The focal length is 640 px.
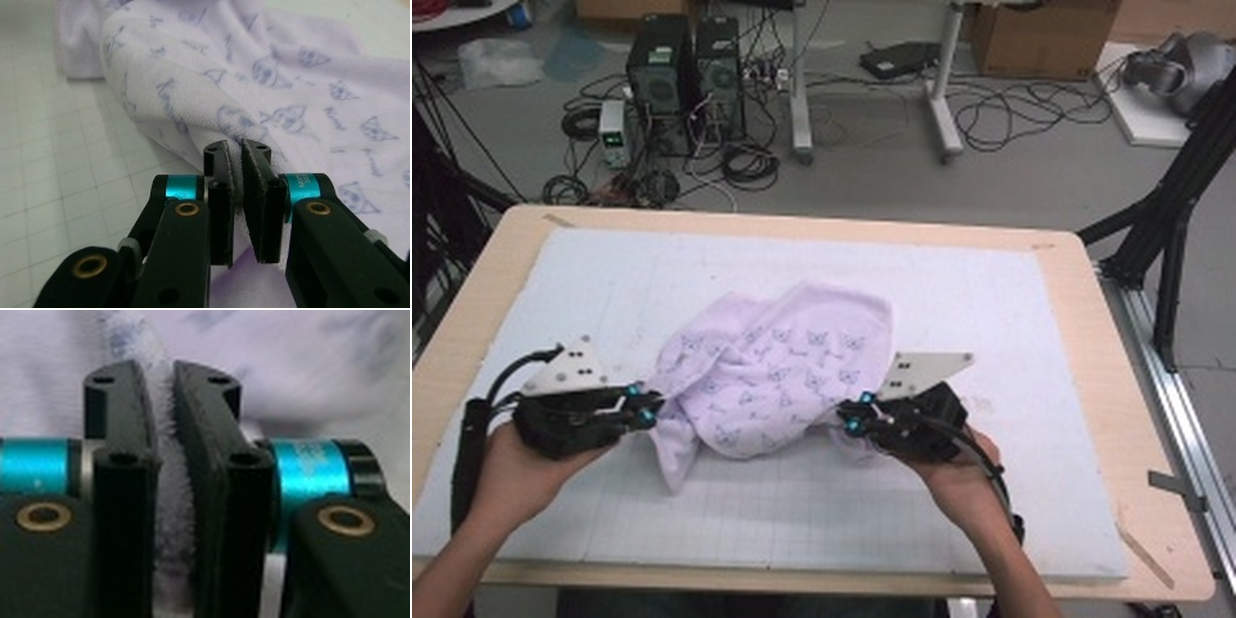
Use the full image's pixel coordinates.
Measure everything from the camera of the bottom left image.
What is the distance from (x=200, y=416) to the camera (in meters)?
0.094

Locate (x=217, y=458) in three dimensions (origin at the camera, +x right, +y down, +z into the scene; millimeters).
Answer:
(1, -1, 85)

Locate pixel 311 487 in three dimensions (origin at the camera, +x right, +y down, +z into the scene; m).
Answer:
(0.013, 0.003, 0.086)

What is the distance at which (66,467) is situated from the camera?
85 millimetres

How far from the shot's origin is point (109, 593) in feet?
0.279

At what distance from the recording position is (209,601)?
0.290 feet

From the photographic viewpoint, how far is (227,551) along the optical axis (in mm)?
84

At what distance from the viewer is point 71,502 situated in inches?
2.91

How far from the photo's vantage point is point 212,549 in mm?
85

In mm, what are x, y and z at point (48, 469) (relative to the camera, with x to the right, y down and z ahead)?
(-21, 1, 84)

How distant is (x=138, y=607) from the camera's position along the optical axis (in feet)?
0.281

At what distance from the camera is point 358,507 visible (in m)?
0.078
